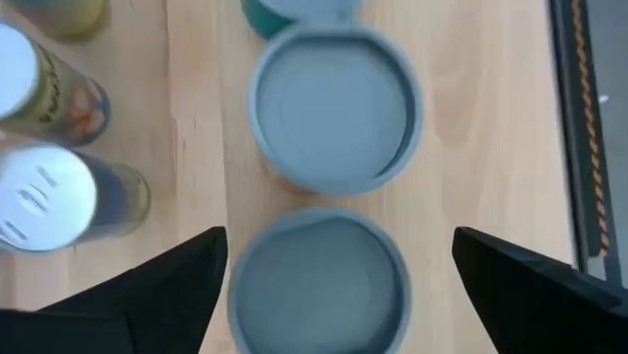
Prompt: Which lies at the greater depth: the point at (x=45, y=52) or the point at (x=110, y=154)?
Response: The point at (x=110, y=154).

Prompt: How far away from the viewer does the point at (x=215, y=288) sit?
Response: 3.7 inches.

Prompt: Let me know the depth of the point at (x=511, y=330).
Response: 3.1 inches.

